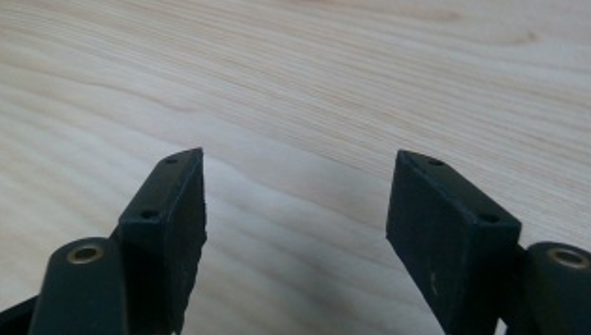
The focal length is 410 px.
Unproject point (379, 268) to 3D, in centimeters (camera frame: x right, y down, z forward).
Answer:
(2.7, 3.3, 13.6)

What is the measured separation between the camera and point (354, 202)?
0.483 ft

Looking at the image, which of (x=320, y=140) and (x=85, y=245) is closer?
(x=85, y=245)

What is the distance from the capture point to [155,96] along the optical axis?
0.549ft

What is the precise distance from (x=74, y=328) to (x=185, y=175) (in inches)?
1.65

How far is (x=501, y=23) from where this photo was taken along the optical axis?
0.19 meters

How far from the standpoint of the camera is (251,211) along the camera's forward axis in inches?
5.67

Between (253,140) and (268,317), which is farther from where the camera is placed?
(253,140)

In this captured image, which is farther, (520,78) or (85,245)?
(520,78)

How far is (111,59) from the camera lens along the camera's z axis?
0.18 m

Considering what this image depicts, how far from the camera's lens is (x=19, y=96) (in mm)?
165

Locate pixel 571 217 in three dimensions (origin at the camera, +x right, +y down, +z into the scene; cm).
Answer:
(9.3, 1.7, 14.8)

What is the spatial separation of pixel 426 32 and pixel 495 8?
0.123ft

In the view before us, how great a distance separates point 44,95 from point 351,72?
0.13 m

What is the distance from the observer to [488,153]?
0.16 meters

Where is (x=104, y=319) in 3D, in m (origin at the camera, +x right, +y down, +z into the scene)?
(-0.025, 0.020, 0.052)

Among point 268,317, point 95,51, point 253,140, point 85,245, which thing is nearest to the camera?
point 85,245

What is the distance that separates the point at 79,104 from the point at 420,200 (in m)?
0.14

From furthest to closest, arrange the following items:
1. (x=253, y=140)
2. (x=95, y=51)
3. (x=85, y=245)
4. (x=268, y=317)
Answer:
(x=95, y=51) > (x=253, y=140) > (x=268, y=317) > (x=85, y=245)

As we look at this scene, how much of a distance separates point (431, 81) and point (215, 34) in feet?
0.32

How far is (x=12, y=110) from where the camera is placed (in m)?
0.16

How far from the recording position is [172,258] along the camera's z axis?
0.238 feet

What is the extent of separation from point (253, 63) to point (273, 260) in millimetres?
88
